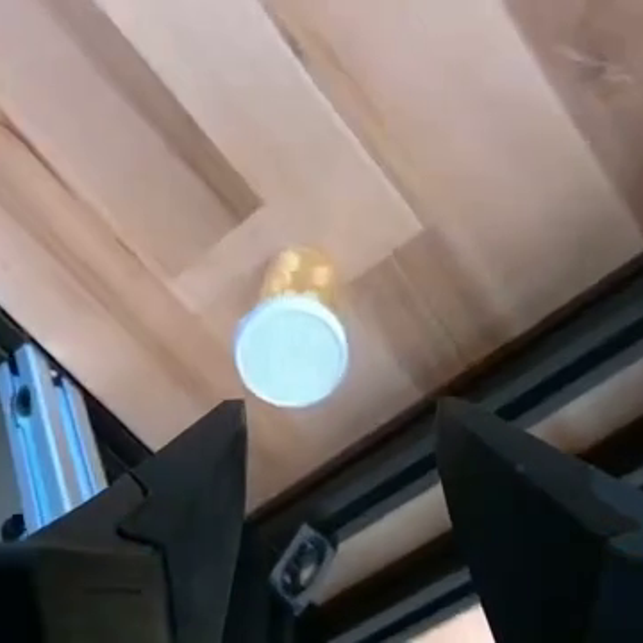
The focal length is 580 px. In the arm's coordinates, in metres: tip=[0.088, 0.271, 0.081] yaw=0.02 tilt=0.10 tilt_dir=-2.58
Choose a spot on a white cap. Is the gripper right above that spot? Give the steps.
White cap: at (290, 349)
Where the gripper would land: (352, 272)
Gap right in the image: about -0.015 m
Gap up in the image: about -0.001 m
Image right, in the arm's axes = (cos(yaw), sin(yaw)) = (cos(0.02), sin(0.02)) = (1.000, 0.020)
Image up, in the arm's axes = (-sin(yaw), cos(yaw)) = (-0.020, 1.000)
Move = gap right * image right + gap up * image up = -0.015 * (1.000, 0.020) + (-0.001) * (-0.020, 1.000) = (-0.015, -0.001) m
Goal = tip + move = (0.088, 0.271) + (-0.015, -0.001) = (0.073, 0.270) m
Distance to move = sqrt((-0.015)^2 + (-0.001)^2) = 0.015 m
Lined up (within 0.02 m)? 0.015 < 0.02, so yes
